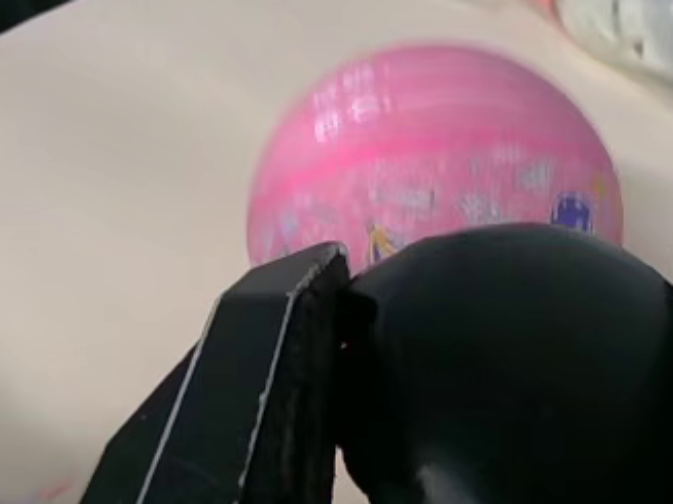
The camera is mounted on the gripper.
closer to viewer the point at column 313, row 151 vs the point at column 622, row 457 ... point at column 622, row 457
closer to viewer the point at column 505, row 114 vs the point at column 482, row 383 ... point at column 482, row 383
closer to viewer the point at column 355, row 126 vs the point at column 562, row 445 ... point at column 562, row 445
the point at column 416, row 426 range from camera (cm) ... 7.6
